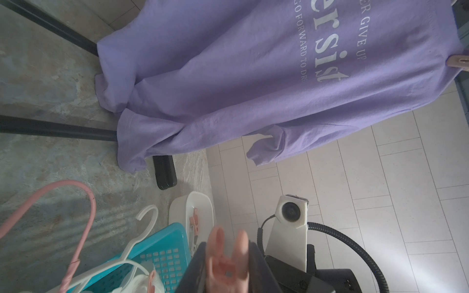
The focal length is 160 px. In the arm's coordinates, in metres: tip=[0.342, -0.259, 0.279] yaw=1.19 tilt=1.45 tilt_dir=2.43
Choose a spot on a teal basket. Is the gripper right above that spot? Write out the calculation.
Teal basket: pixel (163, 248)
Where the gripper would land: (73, 265)
Error right in the picture ≈ 0.179 m
Error up in the picture ≈ 0.062 m
Picture right, in the arm's axes = (cos(yaw), sin(yaw)) = (cos(1.19), sin(1.19)) = (0.372, 0.928)
Picture up, in the arm's axes = (-sin(yaw), cos(yaw)) = (-0.928, 0.372)
Move = error right · picture right + error up · picture up = 0.179 · (0.372, 0.928) + 0.062 · (-0.928, 0.372) = (0.009, 0.189) m
New position = tip + move = (0.342, -0.259) + (0.009, 0.189) = (0.351, -0.070) m
Length of the move = √(0.009² + 0.189²) = 0.189 m
Lined up (within 0.02 m)? 0.189 ≥ 0.02, so no
